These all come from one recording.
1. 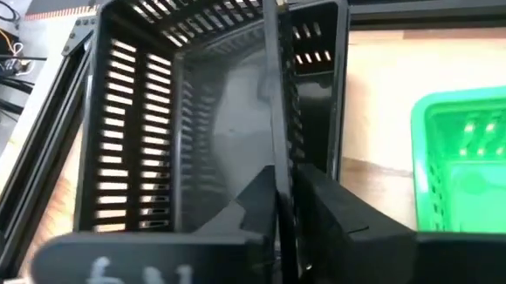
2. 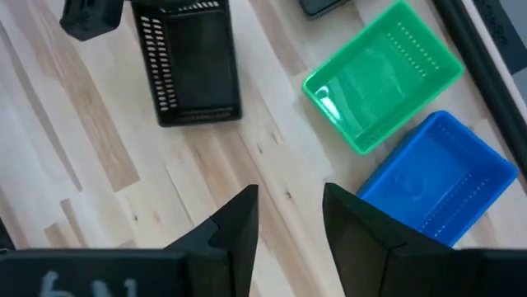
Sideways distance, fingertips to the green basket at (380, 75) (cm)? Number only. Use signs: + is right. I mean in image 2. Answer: 14.8
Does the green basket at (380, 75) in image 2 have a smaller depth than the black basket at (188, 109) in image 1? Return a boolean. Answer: False
